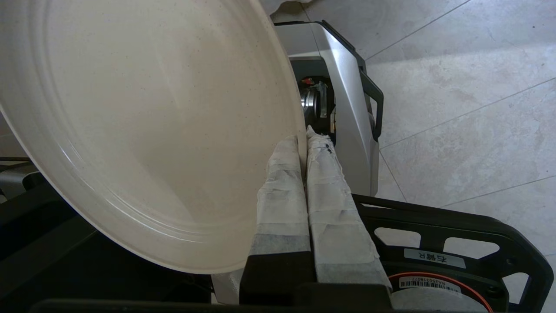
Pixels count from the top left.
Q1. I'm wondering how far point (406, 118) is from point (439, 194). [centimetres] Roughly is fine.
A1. 35 cm

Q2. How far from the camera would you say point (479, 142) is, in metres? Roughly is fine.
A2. 0.97 m

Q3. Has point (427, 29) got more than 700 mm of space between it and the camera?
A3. yes

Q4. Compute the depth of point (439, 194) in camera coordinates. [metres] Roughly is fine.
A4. 1.11 m

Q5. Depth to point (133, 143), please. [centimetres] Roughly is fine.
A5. 19 cm

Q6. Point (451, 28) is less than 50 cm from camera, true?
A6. no

